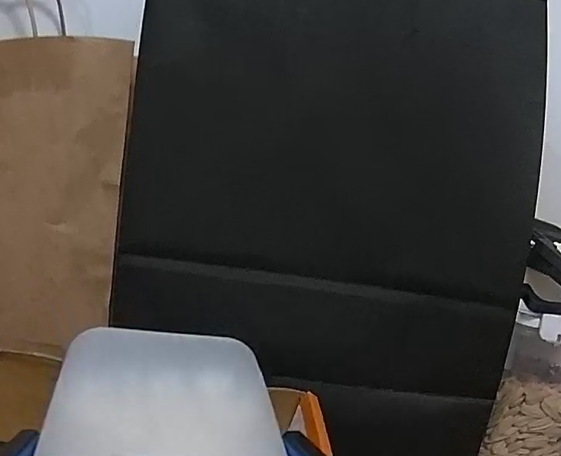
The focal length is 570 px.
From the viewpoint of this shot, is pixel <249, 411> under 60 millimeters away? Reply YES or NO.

NO

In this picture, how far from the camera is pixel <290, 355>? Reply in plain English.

Close to 339 millimeters.

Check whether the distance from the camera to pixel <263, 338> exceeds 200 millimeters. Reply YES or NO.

YES

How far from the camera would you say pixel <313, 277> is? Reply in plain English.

I'd estimate 335 millimeters.

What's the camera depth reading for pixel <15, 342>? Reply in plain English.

The camera is 360 millimeters from pixel <15, 342>.

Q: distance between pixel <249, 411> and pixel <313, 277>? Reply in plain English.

About 207 millimeters apart.

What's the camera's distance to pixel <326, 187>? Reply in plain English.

Roughly 329 millimeters from the viewpoint.

